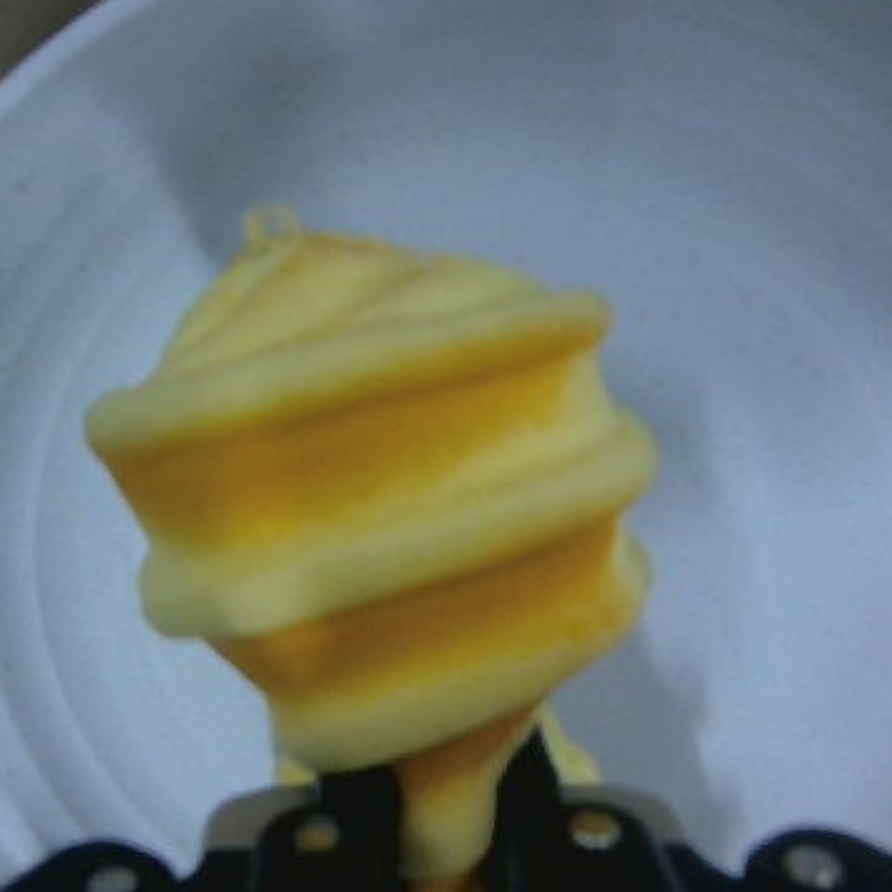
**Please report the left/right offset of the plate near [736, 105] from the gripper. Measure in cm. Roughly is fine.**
It's 4 centimetres to the right.

